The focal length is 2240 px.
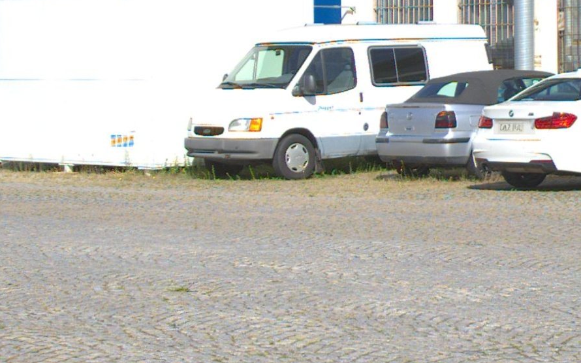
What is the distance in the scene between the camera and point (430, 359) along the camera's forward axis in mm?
11664

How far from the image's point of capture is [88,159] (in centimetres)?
3390

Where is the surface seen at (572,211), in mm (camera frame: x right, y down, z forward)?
(2843, 298, 22521)

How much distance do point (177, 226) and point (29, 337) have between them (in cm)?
810

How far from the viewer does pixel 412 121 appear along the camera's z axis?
29.4 meters

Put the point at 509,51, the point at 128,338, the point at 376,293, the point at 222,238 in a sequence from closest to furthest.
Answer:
the point at 128,338 → the point at 376,293 → the point at 222,238 → the point at 509,51

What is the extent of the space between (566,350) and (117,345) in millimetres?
2411

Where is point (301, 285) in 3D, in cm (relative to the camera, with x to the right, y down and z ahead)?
(7, 69, 1485)

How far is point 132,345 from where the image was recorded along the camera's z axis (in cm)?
1200

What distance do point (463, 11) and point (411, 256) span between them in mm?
21727

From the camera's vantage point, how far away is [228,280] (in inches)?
603

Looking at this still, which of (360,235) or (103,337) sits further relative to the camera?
(360,235)

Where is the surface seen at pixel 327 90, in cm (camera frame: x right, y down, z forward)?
(51, -123, 3048)

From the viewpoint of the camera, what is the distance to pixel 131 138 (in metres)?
33.1

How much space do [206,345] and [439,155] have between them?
1706 cm

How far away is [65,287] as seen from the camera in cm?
1497

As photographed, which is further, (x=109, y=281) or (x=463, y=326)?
(x=109, y=281)

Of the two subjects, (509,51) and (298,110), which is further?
(509,51)

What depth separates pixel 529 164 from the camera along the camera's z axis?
86.5 ft

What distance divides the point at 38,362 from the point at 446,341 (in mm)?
2262

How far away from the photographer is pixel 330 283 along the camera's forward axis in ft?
49.9

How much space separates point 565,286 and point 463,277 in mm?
930

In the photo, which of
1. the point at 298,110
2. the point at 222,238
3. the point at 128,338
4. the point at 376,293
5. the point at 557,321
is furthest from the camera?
the point at 298,110
